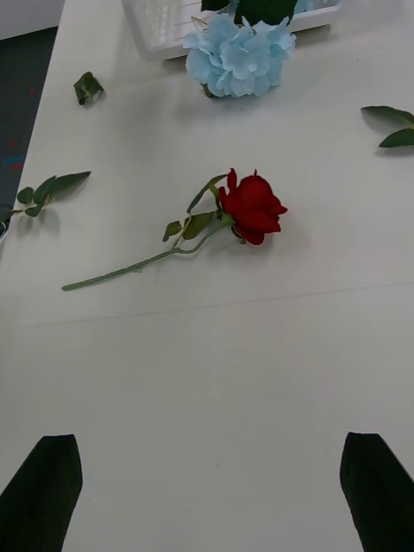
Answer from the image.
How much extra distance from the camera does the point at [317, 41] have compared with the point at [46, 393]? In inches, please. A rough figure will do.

6

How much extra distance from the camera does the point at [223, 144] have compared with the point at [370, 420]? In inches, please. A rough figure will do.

8

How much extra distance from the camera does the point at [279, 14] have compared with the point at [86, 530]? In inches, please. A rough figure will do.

7

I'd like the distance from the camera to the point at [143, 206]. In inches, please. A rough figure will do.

20

